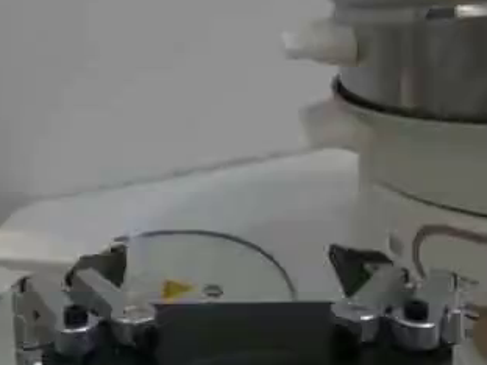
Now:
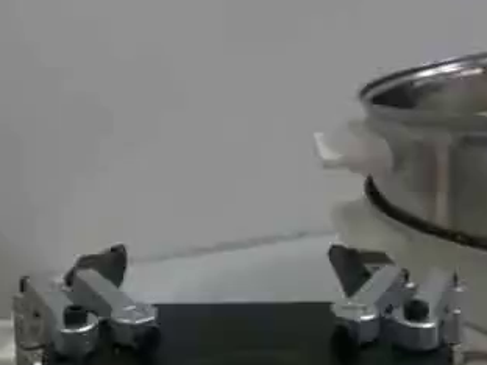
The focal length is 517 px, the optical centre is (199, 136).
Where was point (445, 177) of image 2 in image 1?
[408, 55]
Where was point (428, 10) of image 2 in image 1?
out of view
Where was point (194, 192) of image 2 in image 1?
[169, 118]
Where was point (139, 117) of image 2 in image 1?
[112, 43]
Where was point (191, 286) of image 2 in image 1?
[167, 207]
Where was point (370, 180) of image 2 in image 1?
[338, 80]
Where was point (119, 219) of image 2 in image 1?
[95, 146]
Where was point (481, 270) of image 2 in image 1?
[440, 145]
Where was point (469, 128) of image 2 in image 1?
[431, 2]
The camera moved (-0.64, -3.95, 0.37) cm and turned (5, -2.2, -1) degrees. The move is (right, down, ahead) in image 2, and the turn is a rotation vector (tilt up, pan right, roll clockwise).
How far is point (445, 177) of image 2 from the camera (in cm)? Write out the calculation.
Match in image 1: (408, 55)
Lens distortion: small
Without the rotation = (408, 55) rotated by (-5, 2.2, 1) degrees = (430, 104)
Parallax in y = 104 − 177 = -73 px
Pixels from centre = 104 − 136 = -32 px
Depth = (focal length × move down − pixels from centre × move ahead) / parallax = (517 × (-3.95) − (-32) × 0.37) / (-73) = (-2042.15 − (-11.84)) / (-73) = -2030.31 / (-73) = 27.8 cm
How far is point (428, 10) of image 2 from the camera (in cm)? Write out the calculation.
Match in image 1: out of view, so can't triangulate
Depth by eye ≈ 62.2 cm
